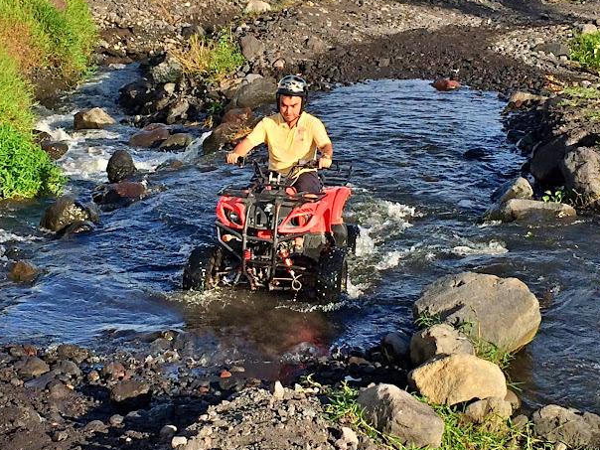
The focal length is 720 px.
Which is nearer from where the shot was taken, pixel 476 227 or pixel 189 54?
pixel 476 227

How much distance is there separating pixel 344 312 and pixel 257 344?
3.82 ft

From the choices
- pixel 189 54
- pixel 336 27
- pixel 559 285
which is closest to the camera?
pixel 559 285

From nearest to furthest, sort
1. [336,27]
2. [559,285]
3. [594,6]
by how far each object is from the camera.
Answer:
[559,285]
[336,27]
[594,6]

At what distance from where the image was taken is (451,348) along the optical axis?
19.8 feet

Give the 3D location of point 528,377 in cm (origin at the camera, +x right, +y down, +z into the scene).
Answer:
(205, 137, 645)

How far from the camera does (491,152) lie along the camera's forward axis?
13.5m

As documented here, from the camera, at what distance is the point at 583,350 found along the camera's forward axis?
686cm

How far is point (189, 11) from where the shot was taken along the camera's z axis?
2488 cm

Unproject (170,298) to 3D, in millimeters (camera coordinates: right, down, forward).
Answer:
(-1451, 822, 8035)

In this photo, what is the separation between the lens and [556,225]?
980cm

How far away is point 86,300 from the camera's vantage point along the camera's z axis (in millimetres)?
8011

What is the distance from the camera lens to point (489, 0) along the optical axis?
3249 cm

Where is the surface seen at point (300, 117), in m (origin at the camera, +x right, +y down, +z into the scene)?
(0.01, -1.28, 8.58)

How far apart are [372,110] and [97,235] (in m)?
8.19

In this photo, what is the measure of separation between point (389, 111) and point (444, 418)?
11600 mm

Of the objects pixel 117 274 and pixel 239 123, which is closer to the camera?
pixel 117 274

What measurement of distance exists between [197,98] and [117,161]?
466cm

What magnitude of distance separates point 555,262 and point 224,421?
5369mm

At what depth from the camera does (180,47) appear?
2102cm

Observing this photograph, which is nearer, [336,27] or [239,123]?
[239,123]

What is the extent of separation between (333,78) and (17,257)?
11.6 metres

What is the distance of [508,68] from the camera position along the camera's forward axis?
19.6 metres
